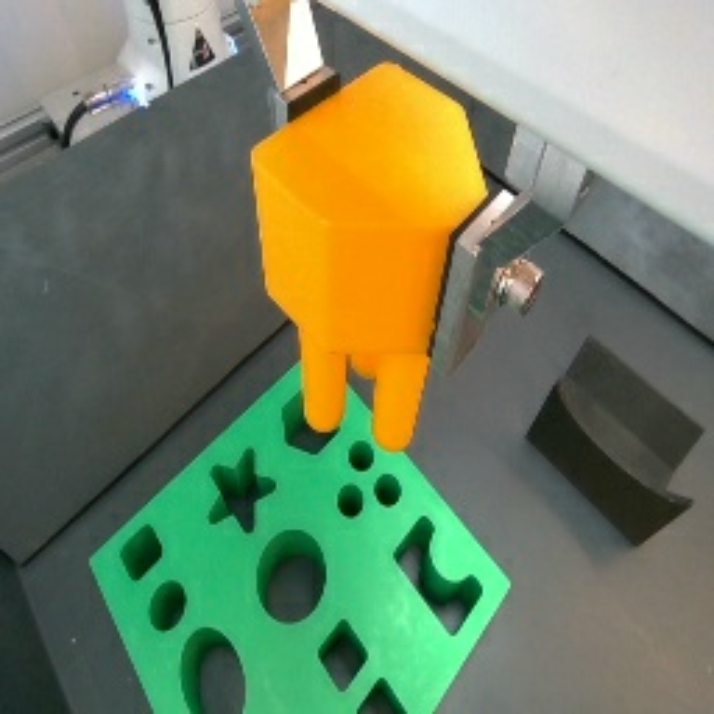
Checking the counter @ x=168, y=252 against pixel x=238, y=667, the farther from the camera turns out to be the counter @ x=168, y=252.
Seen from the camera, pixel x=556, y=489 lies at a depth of 41 cm.
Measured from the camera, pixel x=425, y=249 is 12 cm away.
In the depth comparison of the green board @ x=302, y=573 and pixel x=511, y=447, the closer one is the green board @ x=302, y=573.
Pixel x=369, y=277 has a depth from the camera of 12 cm.
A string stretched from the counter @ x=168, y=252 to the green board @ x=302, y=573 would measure 26 cm.
